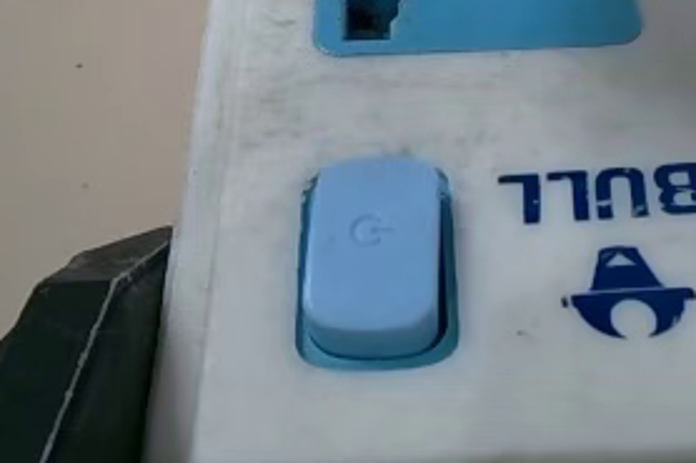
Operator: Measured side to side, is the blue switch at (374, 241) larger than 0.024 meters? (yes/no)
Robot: No.
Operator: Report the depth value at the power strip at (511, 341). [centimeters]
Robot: I'd estimate 7.5 centimeters.
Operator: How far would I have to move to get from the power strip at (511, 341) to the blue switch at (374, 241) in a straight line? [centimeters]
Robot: Close to 1.3 centimeters.
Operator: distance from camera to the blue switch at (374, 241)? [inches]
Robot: Approximately 3.1 inches.
